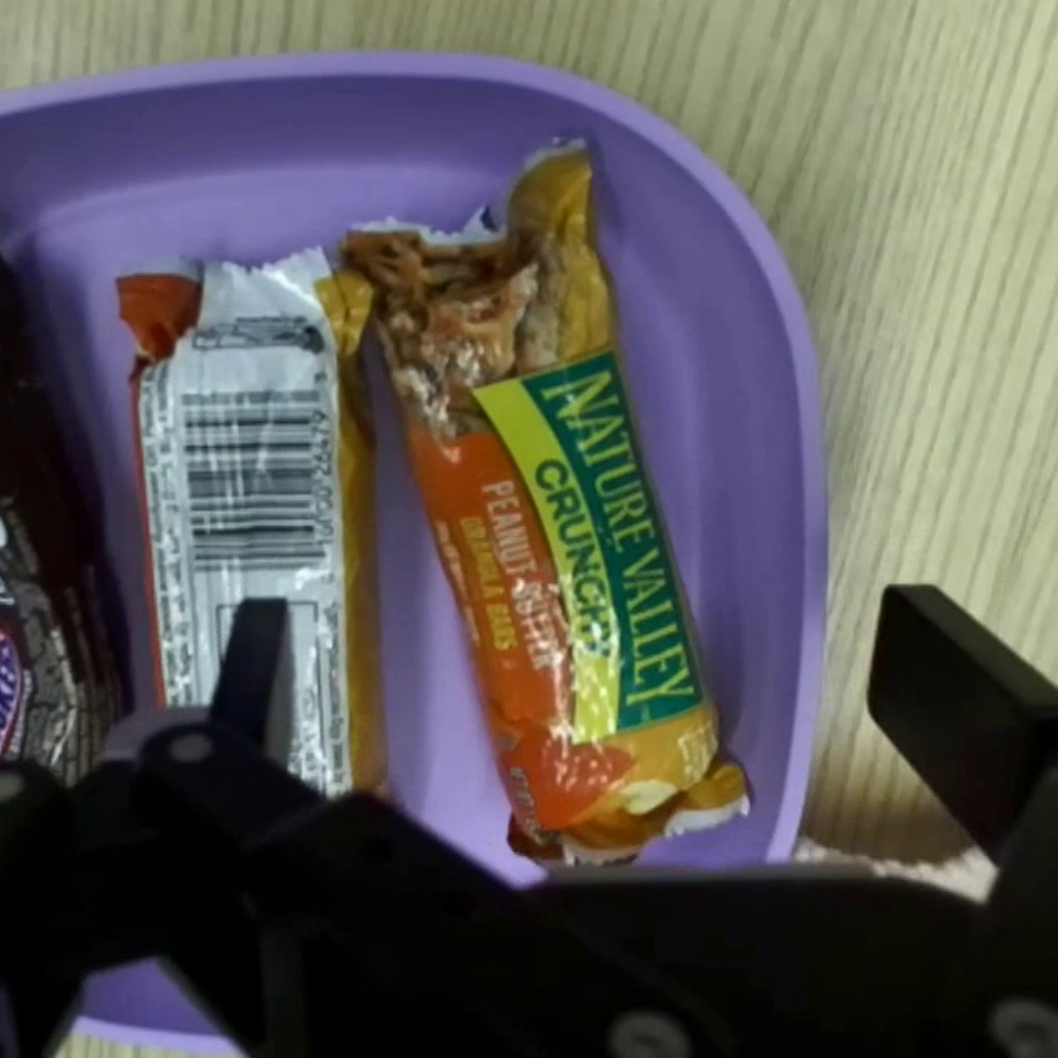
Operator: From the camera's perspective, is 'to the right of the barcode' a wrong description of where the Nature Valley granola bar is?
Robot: no
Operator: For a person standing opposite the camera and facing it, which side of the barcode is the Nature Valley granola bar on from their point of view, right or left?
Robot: left
